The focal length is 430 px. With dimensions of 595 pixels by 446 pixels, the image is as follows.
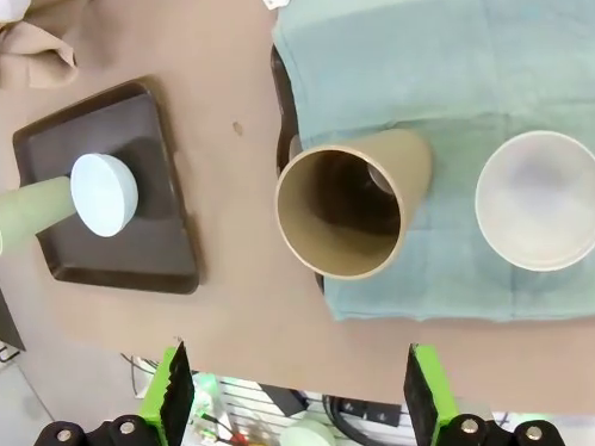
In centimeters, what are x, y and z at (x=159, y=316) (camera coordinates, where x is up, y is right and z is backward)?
(-14.8, -22.0, -65.5)

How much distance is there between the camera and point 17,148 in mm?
657

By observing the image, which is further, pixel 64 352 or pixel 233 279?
pixel 64 352

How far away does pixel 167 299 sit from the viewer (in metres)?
0.628

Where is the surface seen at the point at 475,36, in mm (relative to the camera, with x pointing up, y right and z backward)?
(158, 149, -322)

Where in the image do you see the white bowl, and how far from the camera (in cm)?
[540, 198], 34.5 cm

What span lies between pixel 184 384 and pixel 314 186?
205mm

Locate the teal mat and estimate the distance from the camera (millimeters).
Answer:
(502,14), 301 millimeters

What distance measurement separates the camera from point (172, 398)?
0.116 metres

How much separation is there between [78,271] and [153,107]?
14.92 inches

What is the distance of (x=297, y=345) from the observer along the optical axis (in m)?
0.542

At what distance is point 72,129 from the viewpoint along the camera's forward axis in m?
0.592

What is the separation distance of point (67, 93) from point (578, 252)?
2.227 feet

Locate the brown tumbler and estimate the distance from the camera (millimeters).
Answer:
[353, 206], 362 millimeters

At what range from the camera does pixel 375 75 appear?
1.230ft

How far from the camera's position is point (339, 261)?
0.295 metres

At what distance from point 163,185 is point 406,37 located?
35.0 centimetres

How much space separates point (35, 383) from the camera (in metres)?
3.396

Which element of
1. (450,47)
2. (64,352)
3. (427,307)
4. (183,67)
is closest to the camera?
(450,47)

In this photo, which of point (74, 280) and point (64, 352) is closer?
point (74, 280)
